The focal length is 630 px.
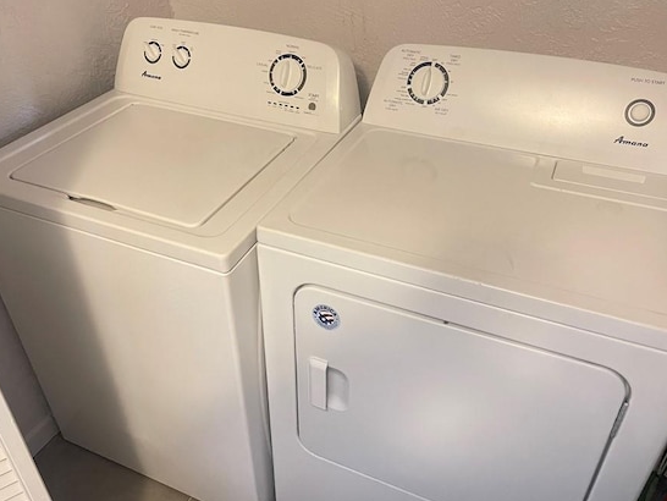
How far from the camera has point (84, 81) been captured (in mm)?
1527

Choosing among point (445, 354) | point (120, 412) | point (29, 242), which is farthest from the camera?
point (120, 412)

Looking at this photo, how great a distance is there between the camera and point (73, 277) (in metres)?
1.19

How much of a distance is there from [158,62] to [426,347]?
0.95 metres

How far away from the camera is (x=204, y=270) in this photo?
1.02 meters

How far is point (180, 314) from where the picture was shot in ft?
3.66

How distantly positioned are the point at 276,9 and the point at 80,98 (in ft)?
1.75

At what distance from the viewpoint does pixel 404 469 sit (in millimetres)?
1203

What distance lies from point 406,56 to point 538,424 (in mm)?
777

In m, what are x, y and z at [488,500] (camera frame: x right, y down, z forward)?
(0.28, 0.46, 1.16)

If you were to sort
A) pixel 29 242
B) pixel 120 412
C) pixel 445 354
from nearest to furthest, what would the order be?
pixel 445 354, pixel 29 242, pixel 120 412

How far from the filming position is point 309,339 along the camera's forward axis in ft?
3.64

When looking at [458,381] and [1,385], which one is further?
[1,385]

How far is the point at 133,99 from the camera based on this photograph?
150 cm

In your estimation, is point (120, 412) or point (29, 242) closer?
point (29, 242)

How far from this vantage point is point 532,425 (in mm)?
1021

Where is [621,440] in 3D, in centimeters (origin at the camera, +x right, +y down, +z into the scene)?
(44, 29, 97)

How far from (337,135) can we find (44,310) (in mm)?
723

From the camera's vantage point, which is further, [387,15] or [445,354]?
[387,15]

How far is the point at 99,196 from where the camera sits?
1135 millimetres

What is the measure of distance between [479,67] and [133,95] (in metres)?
0.82

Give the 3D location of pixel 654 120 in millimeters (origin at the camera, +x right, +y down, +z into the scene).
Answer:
(595, -242, 1172)

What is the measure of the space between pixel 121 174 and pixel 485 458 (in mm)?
852
